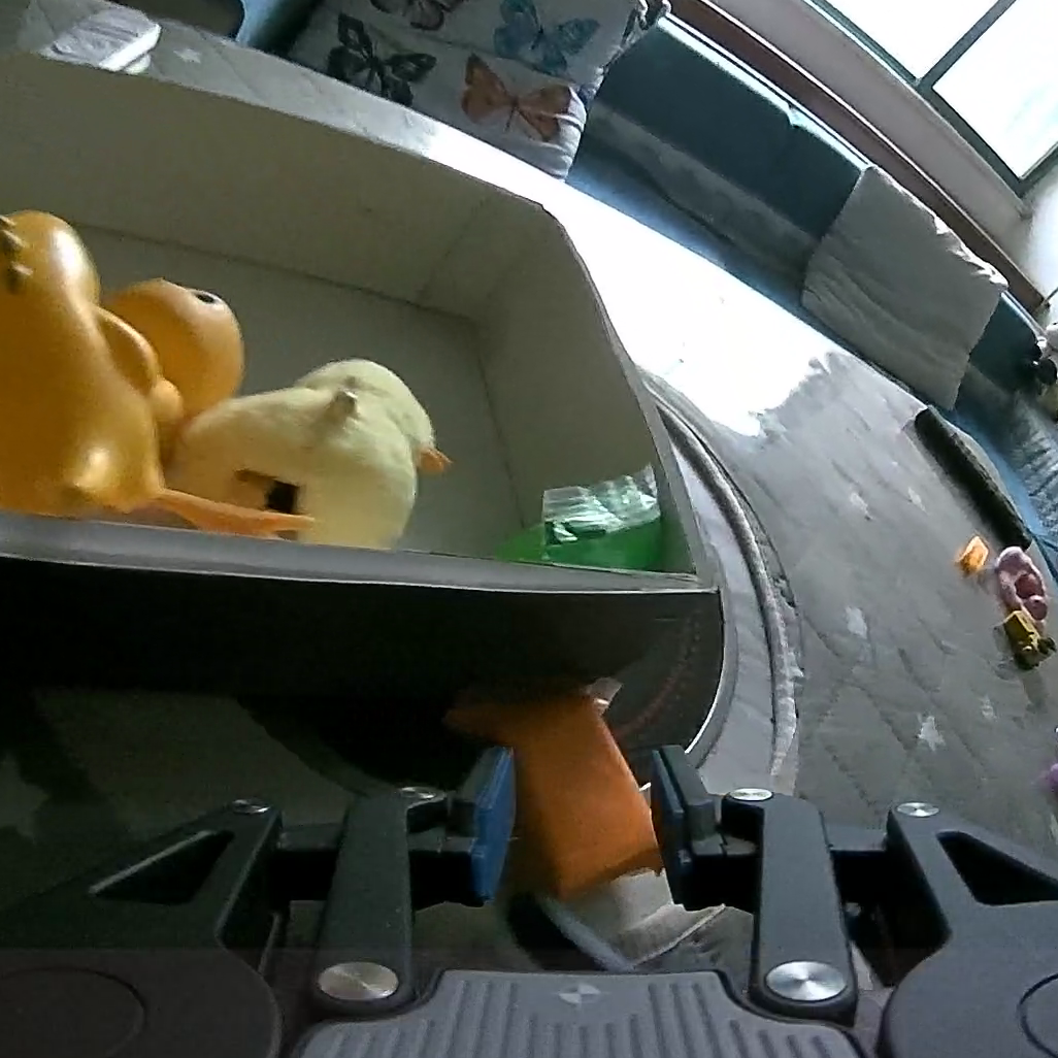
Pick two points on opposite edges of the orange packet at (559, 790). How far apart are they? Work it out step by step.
Actual size: about 5.9 cm
Opposite edges: (522, 700), (601, 892)
Apparent size = sqrt((601 - 522)^2 + (892 - 700)^2) = 208 px
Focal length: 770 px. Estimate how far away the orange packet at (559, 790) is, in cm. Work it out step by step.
Distance from the camera = focal length * actual size / apparent size = 770 * 5.9 / 208 = 21.8 cm
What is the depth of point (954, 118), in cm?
224.9
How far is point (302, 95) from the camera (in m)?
0.39
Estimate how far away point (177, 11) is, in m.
0.77
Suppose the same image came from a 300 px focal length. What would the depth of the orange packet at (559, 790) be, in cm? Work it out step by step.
Distance from the camera = focal length * actual size / apparent size = 300 * 5.9 / 208 = 8.5 cm
